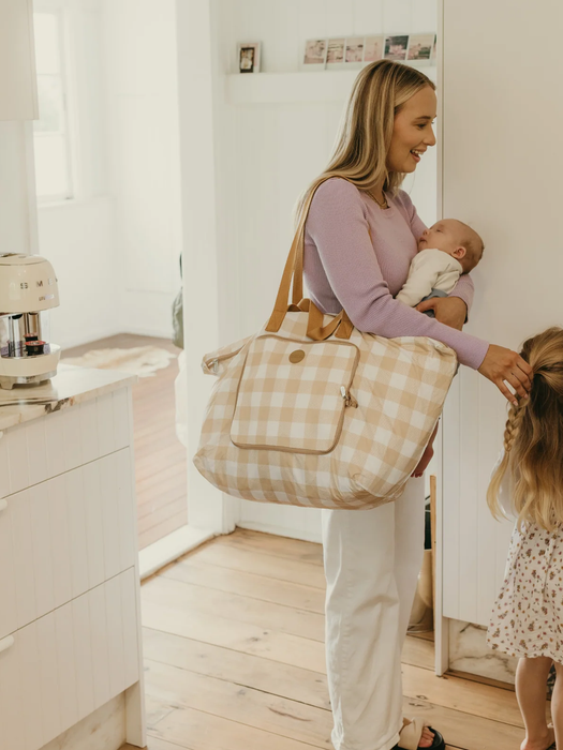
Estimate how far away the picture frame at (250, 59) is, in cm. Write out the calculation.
Edges: (249, 42), (249, 72)
Real span ≈ 9.9 cm
Apparent span = 72 - 42 = 30 px
Focal length ≈ 920 px
Depth = focal length · real span / apparent span = 920 · 9.9 / 30 = 303.6 cm
